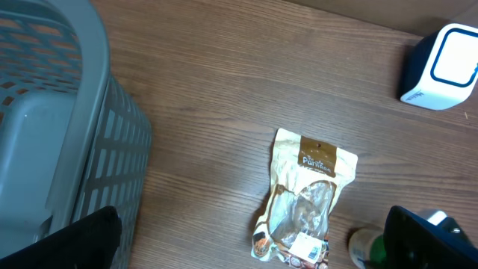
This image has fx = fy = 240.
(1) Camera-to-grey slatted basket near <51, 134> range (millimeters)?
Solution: I'd say 406 mm.
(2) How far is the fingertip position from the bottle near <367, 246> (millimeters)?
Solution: About 354 mm straight-line.
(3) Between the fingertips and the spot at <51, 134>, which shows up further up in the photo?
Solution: In the photo, the spot at <51, 134> appears further up.
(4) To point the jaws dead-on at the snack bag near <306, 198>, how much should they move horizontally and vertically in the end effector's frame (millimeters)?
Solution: You'd move 113 mm right and 206 mm down.
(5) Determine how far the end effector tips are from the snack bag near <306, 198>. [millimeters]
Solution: 346 mm in a straight line.
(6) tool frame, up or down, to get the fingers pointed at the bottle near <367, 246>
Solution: Go down.
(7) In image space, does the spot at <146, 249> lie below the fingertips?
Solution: Yes.
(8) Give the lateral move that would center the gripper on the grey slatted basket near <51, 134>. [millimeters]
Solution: Probably 319 mm left.
